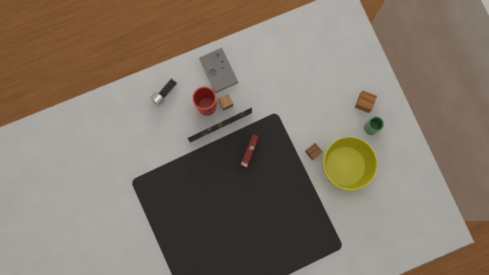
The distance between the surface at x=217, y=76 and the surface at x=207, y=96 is 5 centimeters.
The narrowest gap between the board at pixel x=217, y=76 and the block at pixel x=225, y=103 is 2 centimeters.
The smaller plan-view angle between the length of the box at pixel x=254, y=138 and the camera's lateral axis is 69 degrees.
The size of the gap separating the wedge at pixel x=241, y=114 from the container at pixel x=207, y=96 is 2 centimeters.
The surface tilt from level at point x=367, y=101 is 0 degrees.
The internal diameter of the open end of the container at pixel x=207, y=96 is 4 centimeters.
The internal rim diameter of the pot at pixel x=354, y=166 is 10 centimeters.
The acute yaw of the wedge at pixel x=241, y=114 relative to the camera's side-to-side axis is 26 degrees.
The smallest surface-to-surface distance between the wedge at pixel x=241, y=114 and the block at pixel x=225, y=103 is 2 centimeters.
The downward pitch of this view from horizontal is 81 degrees.
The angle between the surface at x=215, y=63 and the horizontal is 0 degrees.
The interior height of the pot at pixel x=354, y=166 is 6 centimeters.
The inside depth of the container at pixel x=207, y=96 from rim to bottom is 8 centimeters.
